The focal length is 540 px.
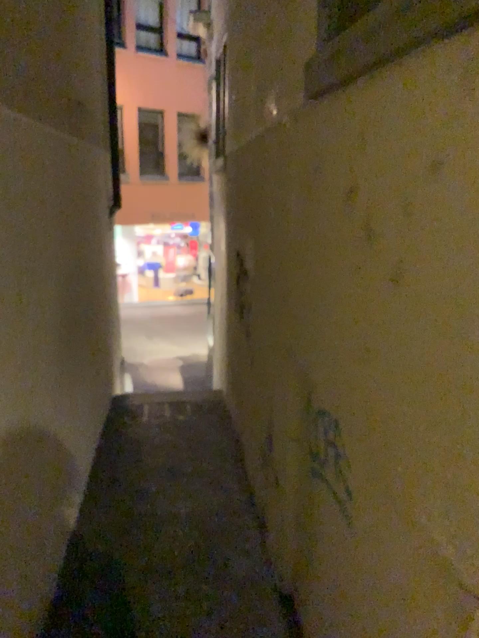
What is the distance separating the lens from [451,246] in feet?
3.67

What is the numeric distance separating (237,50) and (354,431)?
124 inches

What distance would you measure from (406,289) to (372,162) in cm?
42

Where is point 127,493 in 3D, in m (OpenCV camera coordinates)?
(-0.85, 1.39, 4.11)

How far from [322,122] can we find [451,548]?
1.45m

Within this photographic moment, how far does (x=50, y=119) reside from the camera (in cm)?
329

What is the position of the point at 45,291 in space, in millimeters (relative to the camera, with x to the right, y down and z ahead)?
(-1102, -116, 3064)

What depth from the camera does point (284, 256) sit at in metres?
2.64

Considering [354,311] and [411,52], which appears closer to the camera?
[411,52]

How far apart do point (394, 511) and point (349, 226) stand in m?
0.87

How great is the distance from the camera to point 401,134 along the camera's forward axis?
1.33m

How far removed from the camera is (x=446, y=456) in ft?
3.77

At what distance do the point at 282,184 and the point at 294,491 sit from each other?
1.54m

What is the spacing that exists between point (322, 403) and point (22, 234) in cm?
166

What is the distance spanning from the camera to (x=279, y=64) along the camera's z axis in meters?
2.57

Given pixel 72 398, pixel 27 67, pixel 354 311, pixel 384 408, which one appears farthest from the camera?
pixel 72 398

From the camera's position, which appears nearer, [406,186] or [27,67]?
[406,186]

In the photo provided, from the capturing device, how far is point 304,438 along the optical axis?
2.51m

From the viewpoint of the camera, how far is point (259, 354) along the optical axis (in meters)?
3.44

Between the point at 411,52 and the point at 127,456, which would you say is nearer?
the point at 411,52

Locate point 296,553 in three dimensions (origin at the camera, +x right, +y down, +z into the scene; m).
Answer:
(0.30, 1.25, 2.78)

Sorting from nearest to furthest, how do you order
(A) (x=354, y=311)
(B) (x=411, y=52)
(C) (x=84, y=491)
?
(B) (x=411, y=52), (A) (x=354, y=311), (C) (x=84, y=491)

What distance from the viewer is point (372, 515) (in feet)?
5.68
